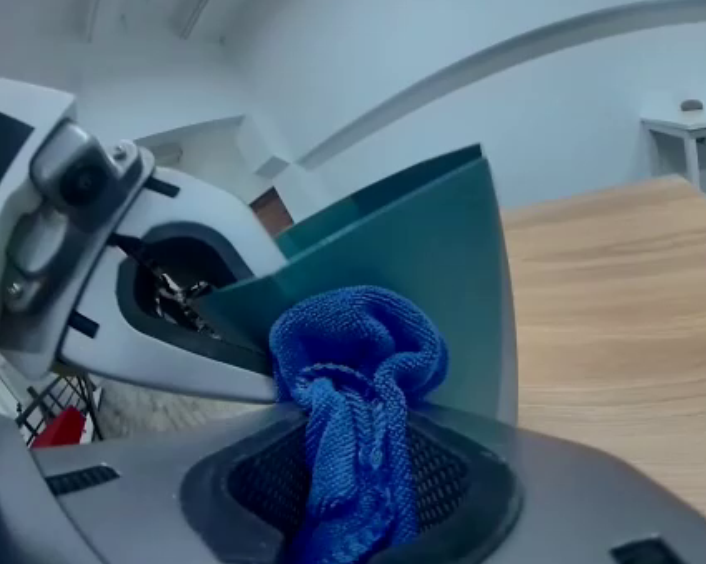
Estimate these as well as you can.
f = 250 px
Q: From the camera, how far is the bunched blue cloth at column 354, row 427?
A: Roughly 6.3 cm
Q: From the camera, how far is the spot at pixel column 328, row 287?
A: Roughly 10.0 cm
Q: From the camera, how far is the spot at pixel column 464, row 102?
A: Roughly 151.8 cm
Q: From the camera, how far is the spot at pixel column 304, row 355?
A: Roughly 8.0 cm
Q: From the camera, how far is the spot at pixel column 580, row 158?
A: Roughly 131.8 cm
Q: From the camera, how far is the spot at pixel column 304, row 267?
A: Roughly 9.5 cm
